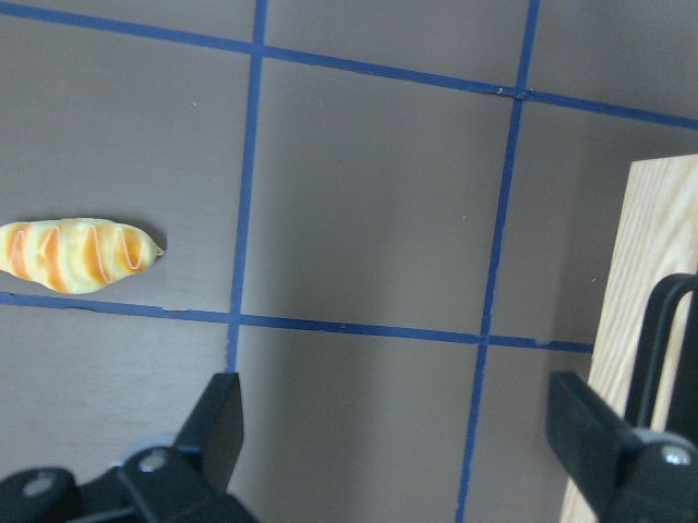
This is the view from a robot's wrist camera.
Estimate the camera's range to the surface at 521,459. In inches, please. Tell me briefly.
The surface at 521,459 sits 20.5 in from the camera.
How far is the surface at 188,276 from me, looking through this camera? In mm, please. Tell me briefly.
Measured from the camera, the surface at 188,276 is 456 mm away.
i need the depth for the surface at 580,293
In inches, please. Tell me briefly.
The surface at 580,293 lies at roughly 19.9 in from the camera.
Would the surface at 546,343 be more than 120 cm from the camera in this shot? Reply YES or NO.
NO.
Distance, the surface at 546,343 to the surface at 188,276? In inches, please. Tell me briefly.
The estimated distance from the surface at 188,276 to the surface at 546,343 is 13.8 in.
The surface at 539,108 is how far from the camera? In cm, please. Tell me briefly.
In camera coordinates, the surface at 539,108 has a depth of 47.9 cm.
